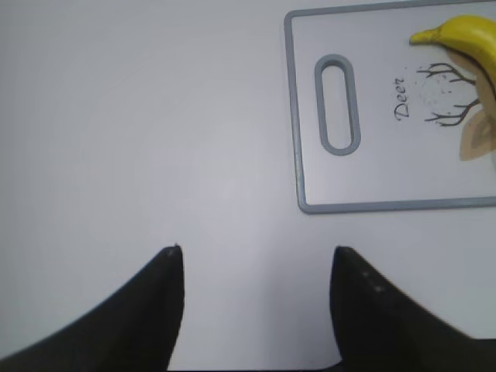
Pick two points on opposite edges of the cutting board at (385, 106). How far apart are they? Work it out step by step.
Actual span: about 18.4 cm
Edge pixels: (292, 110), (478, 103)
Span in the image = sqrt((478 - 292)^2 + (110 - 103)^2) = 186 px
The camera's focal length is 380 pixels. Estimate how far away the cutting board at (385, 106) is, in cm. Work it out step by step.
Distance = focal length * actual span / span in the image = 380 * 18.4 / 186 = 37.6 cm
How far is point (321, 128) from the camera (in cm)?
39.5
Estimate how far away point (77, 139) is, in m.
0.43
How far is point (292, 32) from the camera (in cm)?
42.1
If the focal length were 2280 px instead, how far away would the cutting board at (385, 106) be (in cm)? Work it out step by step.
Distance = focal length * actual span / span in the image = 2280 * 18.4 / 186 = 225.5 cm
